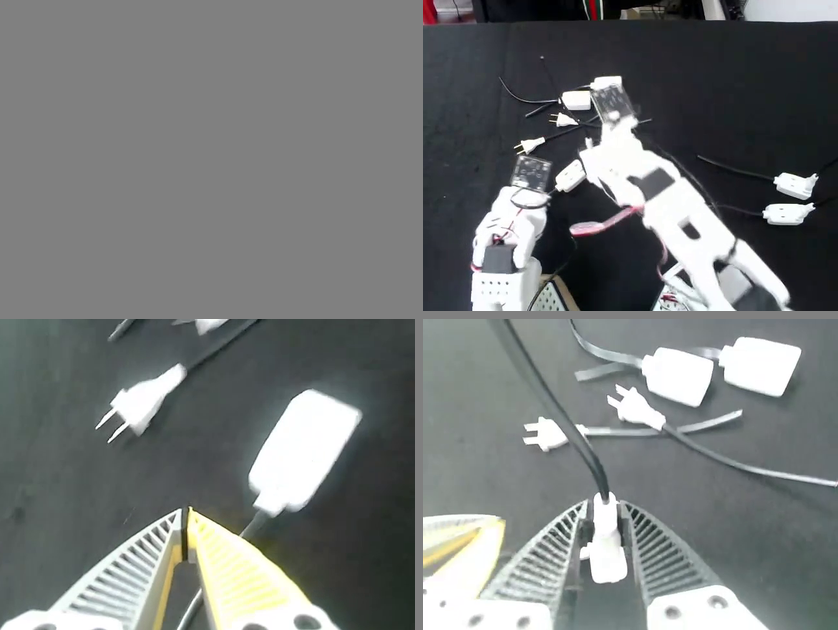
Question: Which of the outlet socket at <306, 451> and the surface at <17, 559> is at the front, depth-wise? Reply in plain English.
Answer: Of the outlet socket at <306, 451> and the surface at <17, 559>, the camera is closer to the outlet socket at <306, 451>.

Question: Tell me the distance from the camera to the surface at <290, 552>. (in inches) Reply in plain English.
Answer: The distance from the camera to the surface at <290, 552> comes out to 6.2 inches.

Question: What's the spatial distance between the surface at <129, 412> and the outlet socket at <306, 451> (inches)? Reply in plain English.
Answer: The direct distance between the surface at <129, 412> and the outlet socket at <306, 451> works out to 3.9 inches.

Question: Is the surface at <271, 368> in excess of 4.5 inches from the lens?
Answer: Yes.

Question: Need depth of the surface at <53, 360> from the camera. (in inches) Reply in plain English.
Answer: The picture puts the surface at <53, 360> at a depth of 8.7 inches.

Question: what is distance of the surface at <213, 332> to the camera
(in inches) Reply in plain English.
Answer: The picture puts the surface at <213, 332> at a depth of 8.0 inches.

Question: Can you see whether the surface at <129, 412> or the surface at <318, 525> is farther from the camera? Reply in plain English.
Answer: Comparing the surface at <129, 412> with the surface at <318, 525>, the object at greater depth is the surface at <129, 412>.

